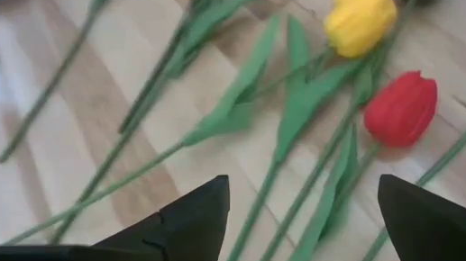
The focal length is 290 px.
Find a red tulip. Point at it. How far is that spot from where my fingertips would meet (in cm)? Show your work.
Where the fingertips would meet: pixel (305, 185), depth ≈ 10.9 cm
Red tulip: pixel (401, 108), depth ≈ 16.0 cm
Ahead = object depth - fingertip depth = 16.0 - 10.9 = 5.1 cm
Right of the fingertips ≈ 5.8 cm
Down from the fingertips ≈ -3.3 cm
Distance = √(ahead² + right² + down²) = √(5.1² + 5.8² + (-3.3)²) = 8.4 cm
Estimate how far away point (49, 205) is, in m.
0.221
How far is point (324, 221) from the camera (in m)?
0.167
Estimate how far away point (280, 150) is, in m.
0.192
